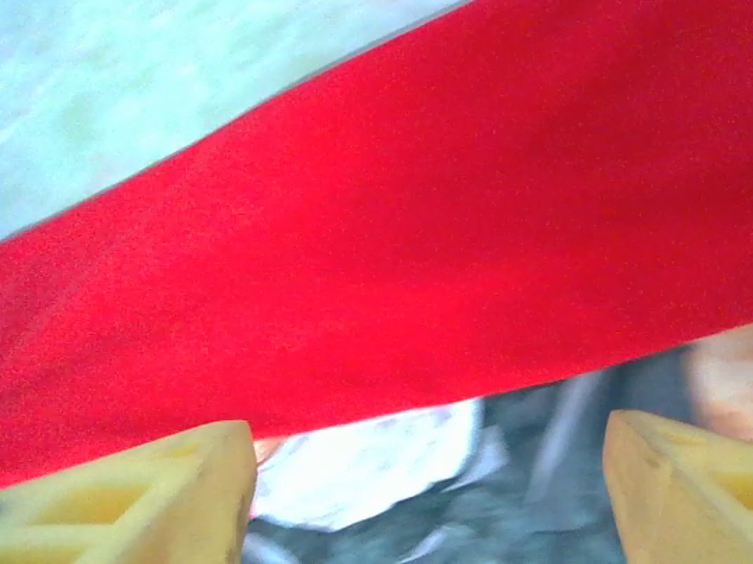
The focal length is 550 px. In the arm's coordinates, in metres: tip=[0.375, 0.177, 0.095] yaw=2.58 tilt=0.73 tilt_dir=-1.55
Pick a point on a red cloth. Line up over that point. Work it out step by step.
Red cloth: at (597, 169)
Where the gripper would land: (544, 387)
Error right in the picture: about 0.020 m
Error up in the picture: about 0.064 m
Picture right, in the arm's axes = (cos(yaw), sin(yaw)) = (cos(2.58), sin(2.58)) = (-0.846, 0.533)
Picture up, in the arm's axes = (-sin(yaw), cos(yaw)) = (-0.533, -0.846)
Move = error right * picture right + error up * picture up = 0.020 * (-0.846, 0.533) + 0.064 * (-0.533, -0.846) = (-0.051, -0.043) m
Goal = tip + move = (0.375, 0.177) + (-0.051, -0.043) = (0.324, 0.134) m
Distance to move = sqrt((-0.051)^2 + (-0.043)^2) = 0.067 m
Already lined up (within 0.02 m)? 0.067 >= 0.02, so no
